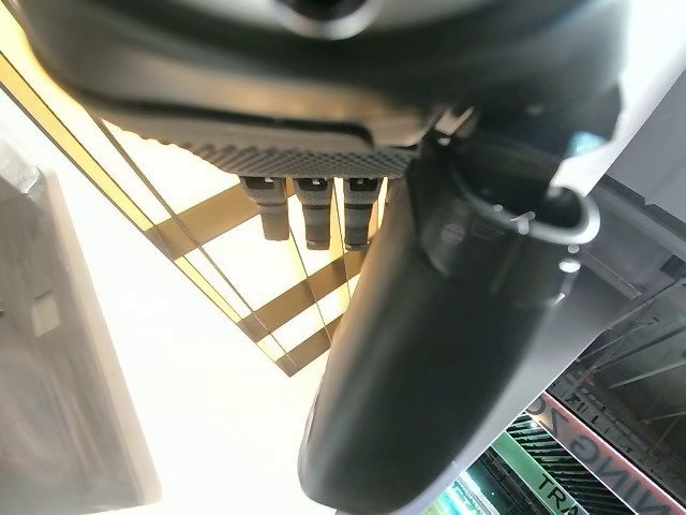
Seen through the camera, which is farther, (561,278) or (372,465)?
(372,465)

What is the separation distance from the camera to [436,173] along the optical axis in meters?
0.053

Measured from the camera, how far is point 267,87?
0.153 ft

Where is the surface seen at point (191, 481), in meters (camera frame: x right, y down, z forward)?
(-0.136, 0.171, 0.271)

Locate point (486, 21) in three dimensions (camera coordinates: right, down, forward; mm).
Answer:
(17, -33, 42)

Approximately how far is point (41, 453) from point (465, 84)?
0.969 ft

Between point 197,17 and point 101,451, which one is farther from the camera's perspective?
point 101,451

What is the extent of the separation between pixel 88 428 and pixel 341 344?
26.1cm

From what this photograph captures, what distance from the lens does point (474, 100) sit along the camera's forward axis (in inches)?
1.91

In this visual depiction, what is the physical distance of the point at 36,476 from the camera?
0.182 meters

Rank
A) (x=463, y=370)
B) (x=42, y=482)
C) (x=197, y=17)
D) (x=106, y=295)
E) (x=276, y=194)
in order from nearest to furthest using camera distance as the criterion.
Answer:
(x=197, y=17), (x=463, y=370), (x=276, y=194), (x=42, y=482), (x=106, y=295)

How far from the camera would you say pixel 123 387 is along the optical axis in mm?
264

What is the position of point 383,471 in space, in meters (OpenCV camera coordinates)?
(0.006, 0.046, 0.076)

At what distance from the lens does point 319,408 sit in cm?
8.2

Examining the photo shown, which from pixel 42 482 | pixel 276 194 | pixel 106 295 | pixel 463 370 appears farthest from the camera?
pixel 106 295

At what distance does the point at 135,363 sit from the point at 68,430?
8.8 cm

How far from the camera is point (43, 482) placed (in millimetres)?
182

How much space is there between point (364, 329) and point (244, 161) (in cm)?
4.4

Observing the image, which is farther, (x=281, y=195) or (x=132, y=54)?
(x=281, y=195)

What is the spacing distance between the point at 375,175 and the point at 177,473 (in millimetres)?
296

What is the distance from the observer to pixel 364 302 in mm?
66

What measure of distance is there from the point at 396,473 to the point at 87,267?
0.384 metres

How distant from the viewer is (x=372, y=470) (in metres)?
0.076
